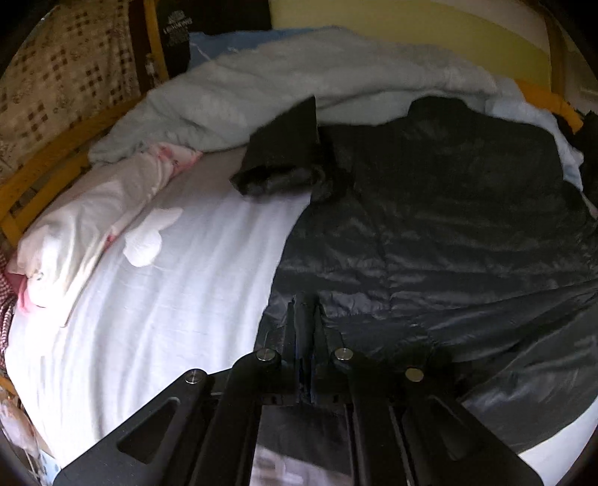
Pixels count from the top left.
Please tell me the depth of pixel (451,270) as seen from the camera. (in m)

0.167 metres

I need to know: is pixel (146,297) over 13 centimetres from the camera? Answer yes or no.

yes

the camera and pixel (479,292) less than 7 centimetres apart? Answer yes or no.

no

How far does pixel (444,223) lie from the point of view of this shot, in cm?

22.1 centimetres

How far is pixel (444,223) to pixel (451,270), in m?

0.079 metres

